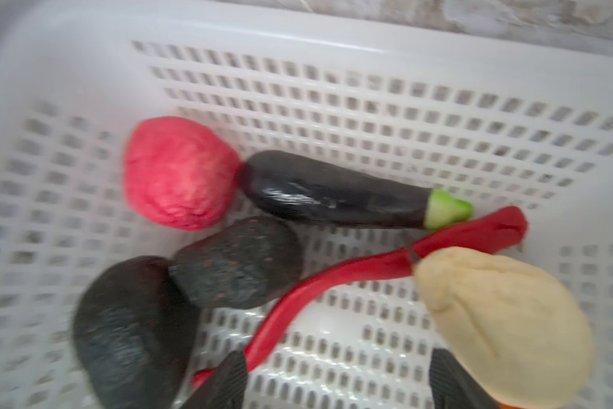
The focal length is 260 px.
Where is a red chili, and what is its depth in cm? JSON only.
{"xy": [487, 234], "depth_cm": 17.2}
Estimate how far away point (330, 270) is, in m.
0.175
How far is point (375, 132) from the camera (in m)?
0.156
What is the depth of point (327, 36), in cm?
11.9
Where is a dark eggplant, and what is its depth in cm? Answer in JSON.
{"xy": [301, 189], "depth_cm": 16.6}
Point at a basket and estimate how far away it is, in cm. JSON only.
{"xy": [583, 138], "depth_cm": 12.5}
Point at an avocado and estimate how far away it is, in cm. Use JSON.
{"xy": [134, 319], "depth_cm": 14.5}
